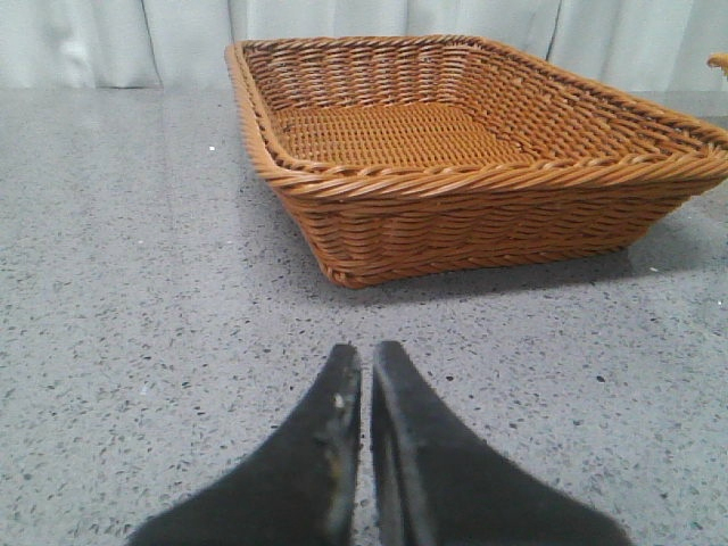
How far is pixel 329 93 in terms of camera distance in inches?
19.99

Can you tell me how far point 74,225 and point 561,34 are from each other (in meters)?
0.54

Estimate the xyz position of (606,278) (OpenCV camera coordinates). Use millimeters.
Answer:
(124, 14, 289)

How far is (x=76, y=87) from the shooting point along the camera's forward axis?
1.929ft

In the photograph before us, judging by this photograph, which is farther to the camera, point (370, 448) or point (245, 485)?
point (370, 448)

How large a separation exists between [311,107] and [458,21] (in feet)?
0.72

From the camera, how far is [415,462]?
0.07 m

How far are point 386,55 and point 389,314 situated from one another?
334 mm

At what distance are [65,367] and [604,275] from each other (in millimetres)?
252

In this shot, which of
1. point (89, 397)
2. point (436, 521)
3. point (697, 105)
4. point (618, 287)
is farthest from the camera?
point (697, 105)

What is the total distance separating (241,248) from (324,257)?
0.06m

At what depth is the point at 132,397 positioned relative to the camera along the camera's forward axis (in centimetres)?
20.4

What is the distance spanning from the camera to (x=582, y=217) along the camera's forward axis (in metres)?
0.26

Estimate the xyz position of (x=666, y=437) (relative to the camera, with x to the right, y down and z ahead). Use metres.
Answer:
(0.105, 0.065, 0.197)

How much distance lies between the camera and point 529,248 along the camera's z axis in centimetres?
28.1

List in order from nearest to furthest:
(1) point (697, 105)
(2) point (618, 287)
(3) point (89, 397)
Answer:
(3) point (89, 397), (2) point (618, 287), (1) point (697, 105)

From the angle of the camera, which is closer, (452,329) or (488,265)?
(452,329)

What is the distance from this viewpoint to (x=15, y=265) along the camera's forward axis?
0.28 meters

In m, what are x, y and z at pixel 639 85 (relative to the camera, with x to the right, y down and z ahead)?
(0.336, -0.200, 0.690)

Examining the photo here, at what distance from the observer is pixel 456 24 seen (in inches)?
24.05

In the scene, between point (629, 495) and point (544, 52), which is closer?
point (629, 495)

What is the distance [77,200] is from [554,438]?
30.2 cm

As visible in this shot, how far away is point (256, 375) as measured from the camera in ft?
0.71
